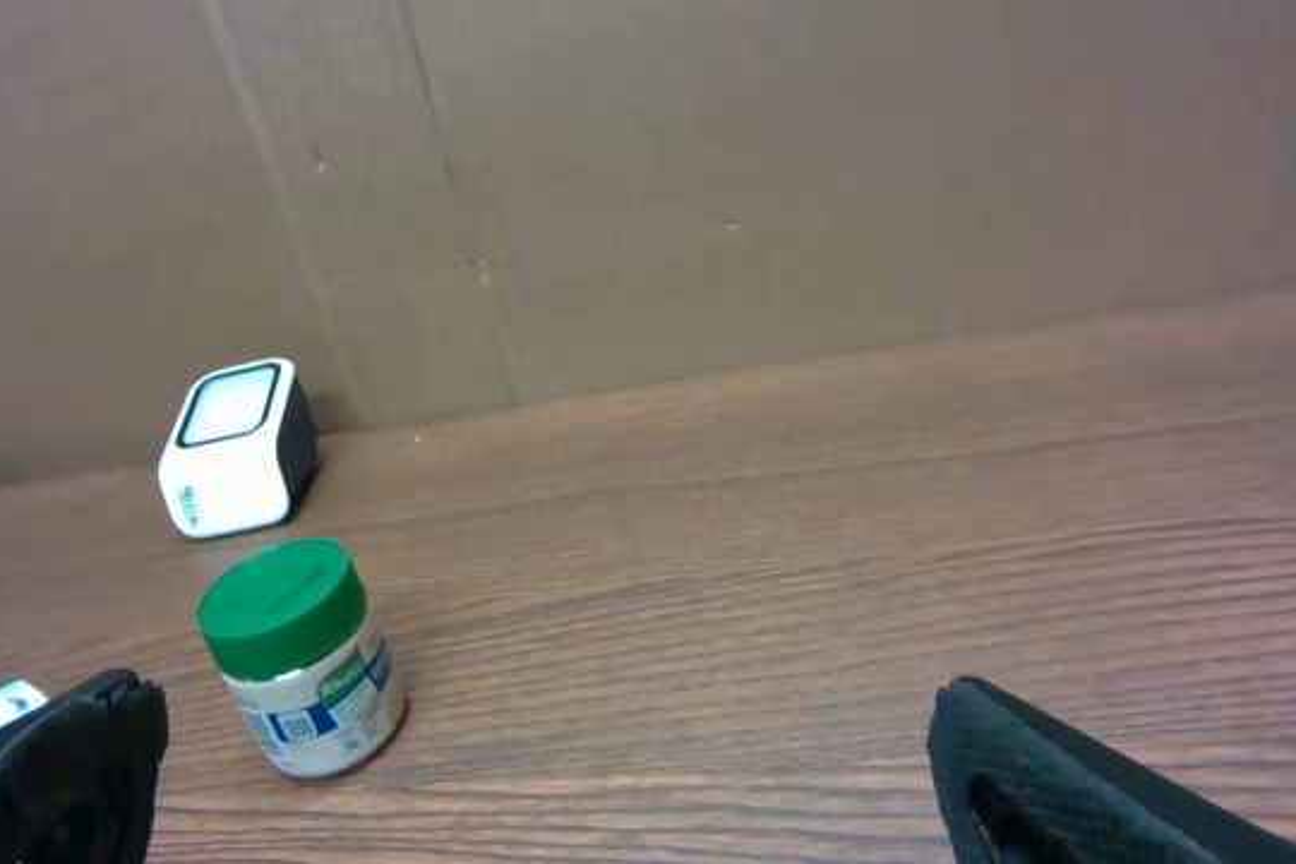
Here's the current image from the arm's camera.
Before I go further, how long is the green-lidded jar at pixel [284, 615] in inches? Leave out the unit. 4.0
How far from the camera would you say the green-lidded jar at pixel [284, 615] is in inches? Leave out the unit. 12.0
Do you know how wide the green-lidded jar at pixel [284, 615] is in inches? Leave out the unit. 2.5
